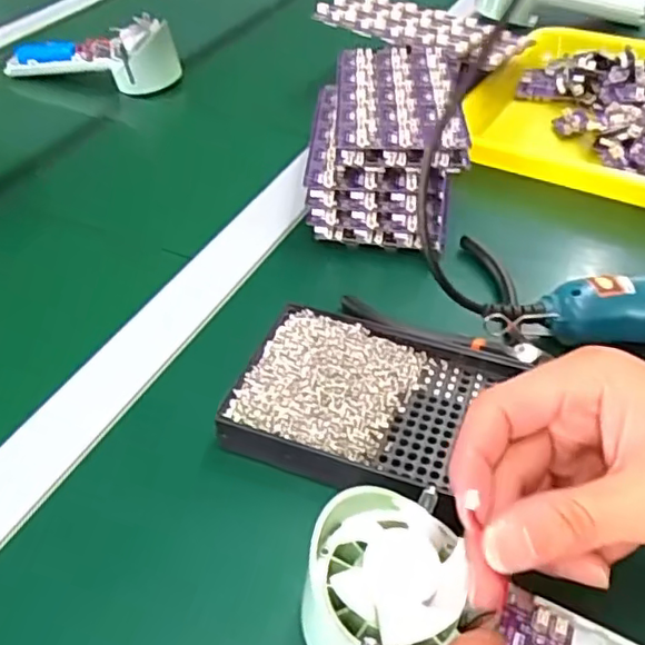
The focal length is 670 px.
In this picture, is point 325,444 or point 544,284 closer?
point 325,444

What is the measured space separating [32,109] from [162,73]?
0.166m

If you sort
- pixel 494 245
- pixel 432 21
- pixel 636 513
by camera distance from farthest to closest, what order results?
1. pixel 494 245
2. pixel 432 21
3. pixel 636 513

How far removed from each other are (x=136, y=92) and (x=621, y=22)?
0.504 meters

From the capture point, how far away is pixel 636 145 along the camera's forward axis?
50.3cm

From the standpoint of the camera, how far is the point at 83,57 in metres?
0.632

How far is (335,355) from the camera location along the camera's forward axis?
13.53 inches

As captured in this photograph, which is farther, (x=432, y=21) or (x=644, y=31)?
(x=644, y=31)

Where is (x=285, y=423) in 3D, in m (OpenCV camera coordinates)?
(-0.017, 0.047, 0.313)

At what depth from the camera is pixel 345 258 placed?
0.441m

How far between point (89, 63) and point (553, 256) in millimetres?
466

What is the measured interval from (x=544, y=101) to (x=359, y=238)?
267 millimetres

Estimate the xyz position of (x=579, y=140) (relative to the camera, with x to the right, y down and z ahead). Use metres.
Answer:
(0.203, -0.143, 0.530)

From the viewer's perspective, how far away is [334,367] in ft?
1.109

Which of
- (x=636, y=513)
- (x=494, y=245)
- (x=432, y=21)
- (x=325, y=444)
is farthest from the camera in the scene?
(x=494, y=245)

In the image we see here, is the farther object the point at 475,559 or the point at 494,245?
the point at 494,245

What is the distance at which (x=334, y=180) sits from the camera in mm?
422

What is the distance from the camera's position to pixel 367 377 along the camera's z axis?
1.108ft

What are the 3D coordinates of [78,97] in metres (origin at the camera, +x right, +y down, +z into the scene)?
(-0.243, -0.224, 0.663)

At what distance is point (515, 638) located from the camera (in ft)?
0.781

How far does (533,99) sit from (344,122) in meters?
0.245

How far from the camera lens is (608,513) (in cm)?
21.8
